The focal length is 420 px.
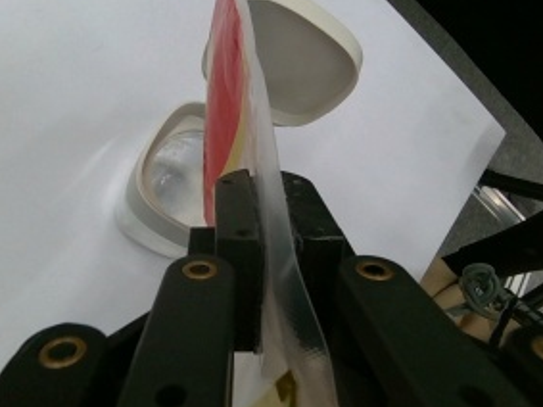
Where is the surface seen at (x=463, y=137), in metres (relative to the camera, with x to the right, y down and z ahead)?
(0.200, -0.070, 0.466)

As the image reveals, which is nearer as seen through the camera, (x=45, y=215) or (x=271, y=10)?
(x=271, y=10)

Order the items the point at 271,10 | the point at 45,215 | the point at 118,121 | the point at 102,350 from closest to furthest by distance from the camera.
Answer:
the point at 102,350 → the point at 271,10 → the point at 45,215 → the point at 118,121

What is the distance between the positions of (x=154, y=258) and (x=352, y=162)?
203 mm

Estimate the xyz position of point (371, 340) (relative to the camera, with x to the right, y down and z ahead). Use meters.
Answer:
(0.014, 0.020, 0.064)

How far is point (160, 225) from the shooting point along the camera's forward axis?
0.23 m

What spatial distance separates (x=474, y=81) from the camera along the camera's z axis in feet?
4.53

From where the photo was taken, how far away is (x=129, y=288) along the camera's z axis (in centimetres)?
29.1

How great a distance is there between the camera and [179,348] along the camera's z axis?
0.06 meters

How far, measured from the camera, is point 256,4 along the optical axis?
0.18 meters

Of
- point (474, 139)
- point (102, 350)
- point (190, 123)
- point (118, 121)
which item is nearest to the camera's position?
point (102, 350)

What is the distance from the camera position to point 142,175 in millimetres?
214

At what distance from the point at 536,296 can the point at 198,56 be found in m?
1.20

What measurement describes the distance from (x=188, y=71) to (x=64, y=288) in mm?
200

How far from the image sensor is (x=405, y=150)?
0.43 meters

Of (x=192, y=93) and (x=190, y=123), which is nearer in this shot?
(x=190, y=123)

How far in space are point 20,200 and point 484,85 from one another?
1425 mm

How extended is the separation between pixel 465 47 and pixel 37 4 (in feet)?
3.56

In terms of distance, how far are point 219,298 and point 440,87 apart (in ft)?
1.51

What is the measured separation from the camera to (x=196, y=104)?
23.2 centimetres

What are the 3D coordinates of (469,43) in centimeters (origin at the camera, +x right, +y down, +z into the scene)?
(48.6, -39.9, 109.6)

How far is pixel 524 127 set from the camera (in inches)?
56.74

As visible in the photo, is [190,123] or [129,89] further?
[129,89]
